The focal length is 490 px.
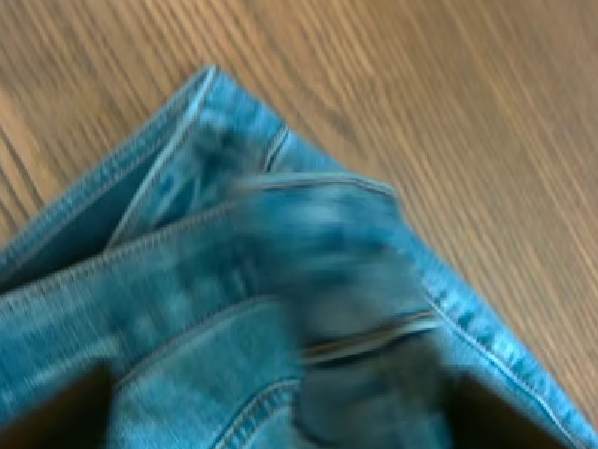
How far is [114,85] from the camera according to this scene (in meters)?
0.192

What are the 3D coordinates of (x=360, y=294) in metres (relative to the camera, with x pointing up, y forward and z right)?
(-0.030, 0.209, 0.026)

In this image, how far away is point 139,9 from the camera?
196 mm

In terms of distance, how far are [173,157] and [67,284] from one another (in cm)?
6.3

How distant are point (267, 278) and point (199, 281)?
28mm

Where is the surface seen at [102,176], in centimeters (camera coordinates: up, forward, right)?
(1.9, 18.8, -7.7)

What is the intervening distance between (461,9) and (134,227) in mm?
190

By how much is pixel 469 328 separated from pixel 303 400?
8.8 cm

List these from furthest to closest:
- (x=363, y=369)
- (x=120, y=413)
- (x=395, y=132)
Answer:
(x=395, y=132) → (x=363, y=369) → (x=120, y=413)

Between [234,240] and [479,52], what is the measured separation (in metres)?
0.157

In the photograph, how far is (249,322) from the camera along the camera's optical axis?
0.197 m

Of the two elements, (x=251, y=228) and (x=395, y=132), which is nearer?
(x=251, y=228)

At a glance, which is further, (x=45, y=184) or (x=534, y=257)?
(x=534, y=257)

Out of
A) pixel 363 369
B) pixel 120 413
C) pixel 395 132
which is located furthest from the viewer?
pixel 395 132

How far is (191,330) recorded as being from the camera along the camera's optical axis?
191 mm

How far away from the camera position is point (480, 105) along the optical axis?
0.242 m

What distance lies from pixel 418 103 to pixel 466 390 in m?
0.169

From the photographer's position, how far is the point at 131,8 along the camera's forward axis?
195mm

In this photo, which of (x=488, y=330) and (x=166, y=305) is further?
(x=488, y=330)

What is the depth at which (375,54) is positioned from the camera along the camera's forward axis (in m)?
0.226

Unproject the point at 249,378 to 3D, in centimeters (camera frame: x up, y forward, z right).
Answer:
(-6.2, 19.5, -2.0)

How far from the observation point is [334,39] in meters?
0.221

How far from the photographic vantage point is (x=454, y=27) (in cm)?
24.0
